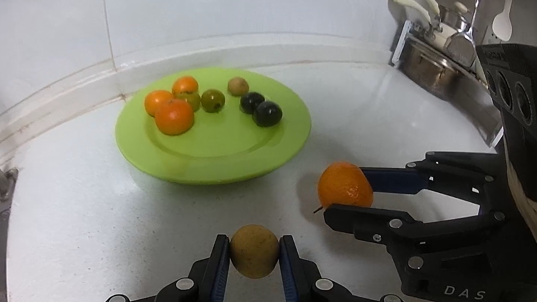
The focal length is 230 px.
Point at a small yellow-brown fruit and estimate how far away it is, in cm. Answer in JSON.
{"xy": [254, 252], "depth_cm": 10.8}
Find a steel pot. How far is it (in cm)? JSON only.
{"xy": [431, 72], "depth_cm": 42.0}
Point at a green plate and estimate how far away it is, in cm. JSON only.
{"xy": [220, 161], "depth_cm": 20.1}
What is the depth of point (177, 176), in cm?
17.6
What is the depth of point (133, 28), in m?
0.23
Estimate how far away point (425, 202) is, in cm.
20.6
